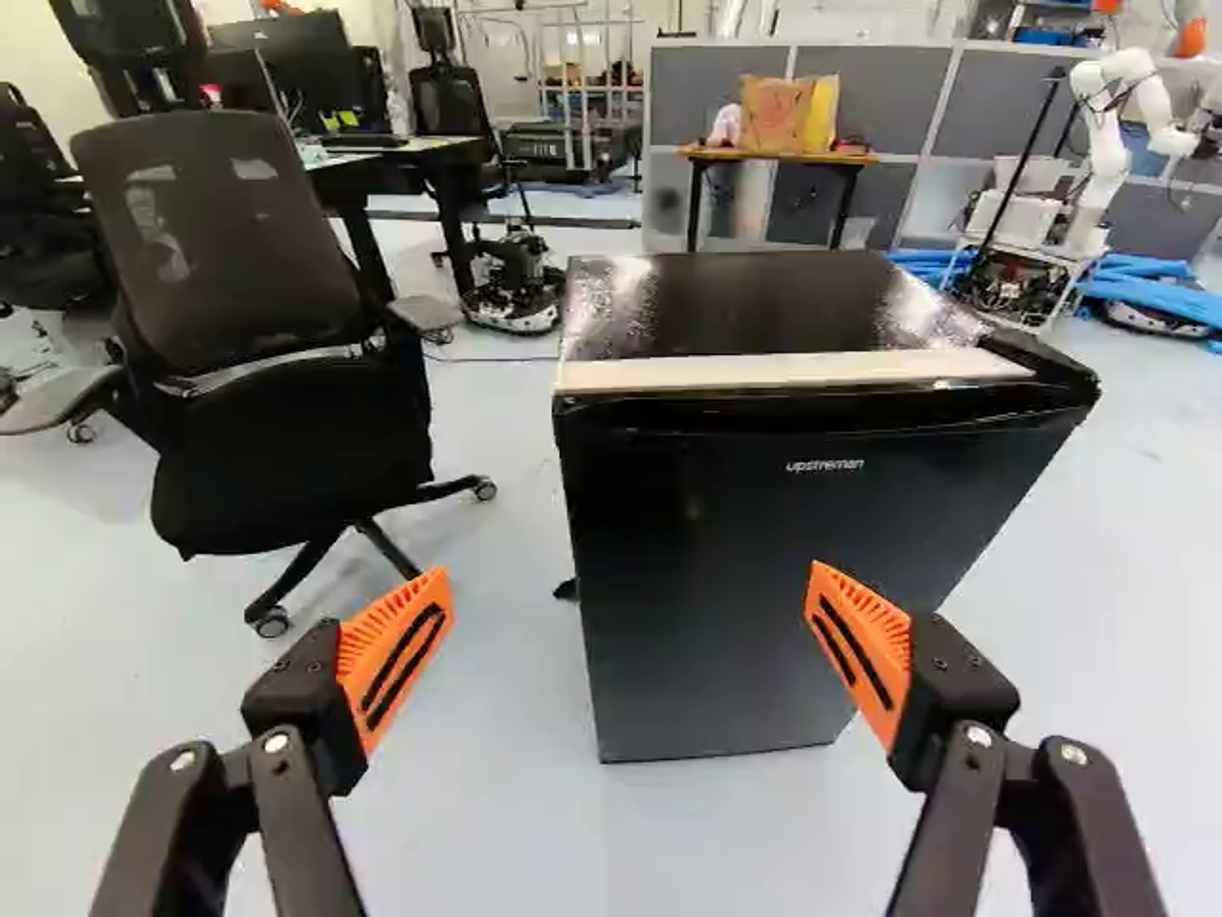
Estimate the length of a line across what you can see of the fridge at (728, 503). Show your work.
True span ~ 44.8 cm
Edges: (567, 511), (1028, 489)
Span in pixels = sqrt((1028 - 567)**2 + (511 - 489)**2) = 462 px
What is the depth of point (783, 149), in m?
2.294
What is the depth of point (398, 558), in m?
1.081
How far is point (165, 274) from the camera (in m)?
0.706
